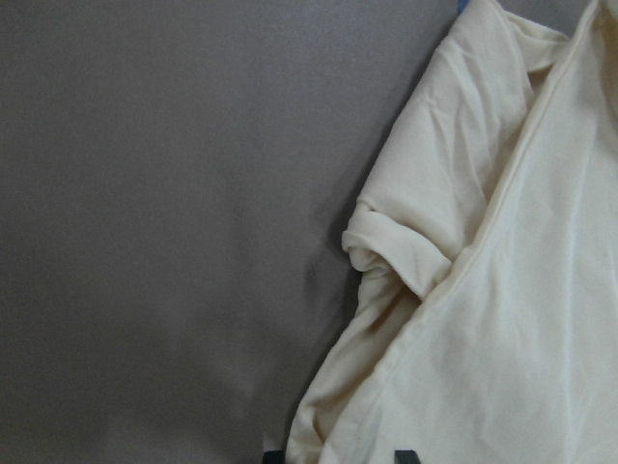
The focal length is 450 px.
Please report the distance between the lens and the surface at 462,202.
Maybe 18.2 centimetres.

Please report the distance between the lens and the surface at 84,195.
Maybe 13.7 centimetres.

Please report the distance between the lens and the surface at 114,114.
Maybe 14.1 centimetres.

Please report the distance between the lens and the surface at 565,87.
Maybe 20.9 centimetres.

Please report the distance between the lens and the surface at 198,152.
Maybe 15.0 centimetres.

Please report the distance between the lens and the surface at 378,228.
Maybe 15.8 centimetres.

